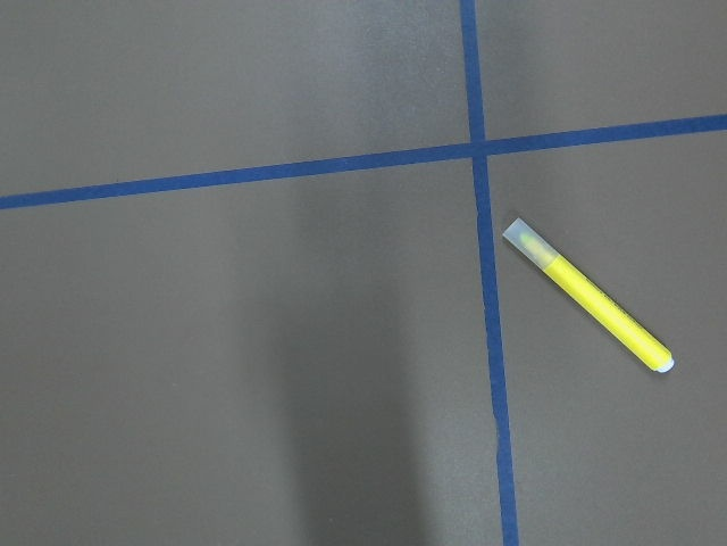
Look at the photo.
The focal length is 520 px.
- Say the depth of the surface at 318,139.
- Roughly 376 millimetres from the viewpoint.
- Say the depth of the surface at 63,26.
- Roughly 407 millimetres from the viewpoint.
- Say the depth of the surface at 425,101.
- Roughly 365 millimetres from the viewpoint.
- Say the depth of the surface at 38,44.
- Roughly 409 millimetres from the viewpoint.
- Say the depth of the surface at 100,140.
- Roughly 400 millimetres from the viewpoint.
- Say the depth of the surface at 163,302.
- Roughly 390 millimetres from the viewpoint.
